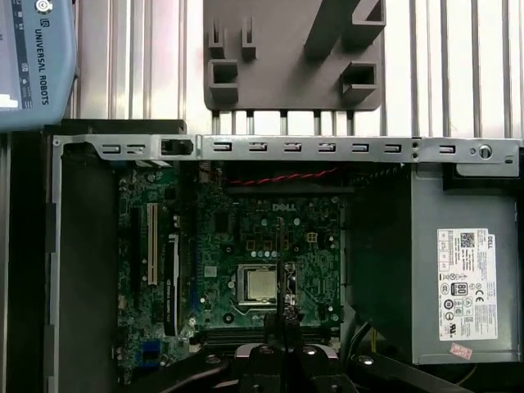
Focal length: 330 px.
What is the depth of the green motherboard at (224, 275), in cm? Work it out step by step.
Real size ≈ 24.3 cm
Edges: (119, 274), (340, 277)
Size in the image = √((340 − 119)² + (277 − 274)²) = 221 px
Depth = focal length × real size ÷ size in the image = 330 × 24.3 ÷ 221 = 36.3 cm
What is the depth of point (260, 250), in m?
0.358
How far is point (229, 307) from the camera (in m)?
0.355
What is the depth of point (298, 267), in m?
0.361
